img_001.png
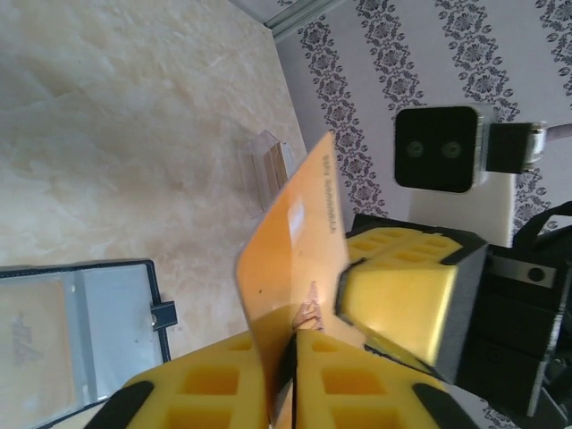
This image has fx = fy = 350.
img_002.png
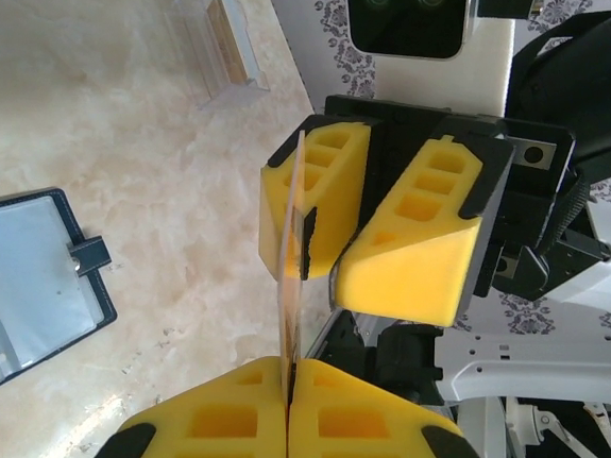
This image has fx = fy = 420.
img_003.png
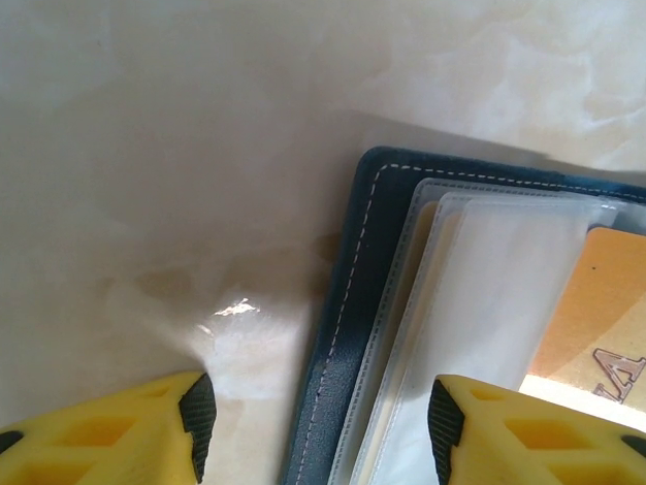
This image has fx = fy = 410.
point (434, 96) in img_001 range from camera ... 65.4 cm
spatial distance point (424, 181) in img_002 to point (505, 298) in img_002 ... 65.3 cm
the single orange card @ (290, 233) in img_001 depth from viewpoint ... 8.6 cm
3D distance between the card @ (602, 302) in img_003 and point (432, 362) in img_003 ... 5.3 cm
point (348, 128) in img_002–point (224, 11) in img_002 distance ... 31.9 cm
